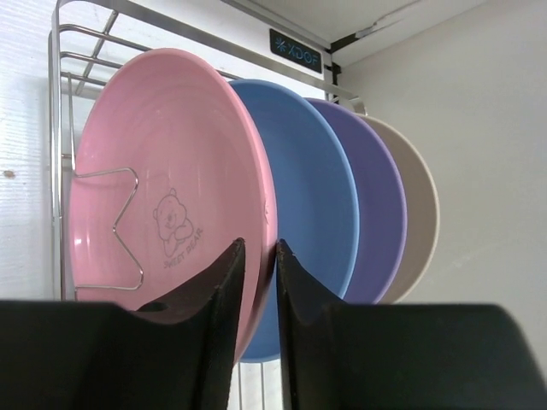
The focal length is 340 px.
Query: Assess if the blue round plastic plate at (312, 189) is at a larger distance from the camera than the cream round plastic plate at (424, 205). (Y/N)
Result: N.
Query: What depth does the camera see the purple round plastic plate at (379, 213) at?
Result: Depth: 24.6 cm.
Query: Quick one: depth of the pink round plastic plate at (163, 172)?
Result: Somewhere near 20.7 cm.
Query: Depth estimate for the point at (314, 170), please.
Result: Estimated at 21.4 cm.
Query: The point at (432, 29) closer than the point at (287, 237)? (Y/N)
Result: N.
